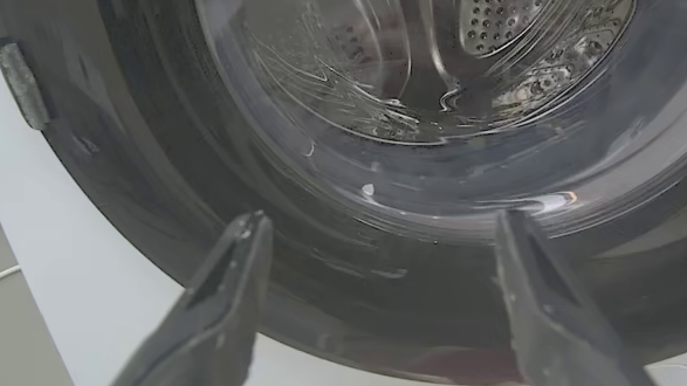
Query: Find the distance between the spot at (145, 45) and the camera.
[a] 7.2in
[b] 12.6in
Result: [b]
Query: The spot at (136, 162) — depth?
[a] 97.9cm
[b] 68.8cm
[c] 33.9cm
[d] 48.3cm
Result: [c]
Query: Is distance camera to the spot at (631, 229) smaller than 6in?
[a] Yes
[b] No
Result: [b]
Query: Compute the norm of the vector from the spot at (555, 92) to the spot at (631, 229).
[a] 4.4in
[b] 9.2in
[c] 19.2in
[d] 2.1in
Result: [a]
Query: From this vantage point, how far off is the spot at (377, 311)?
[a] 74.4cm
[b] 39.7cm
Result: [b]
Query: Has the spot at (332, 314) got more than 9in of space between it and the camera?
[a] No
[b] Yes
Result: [b]
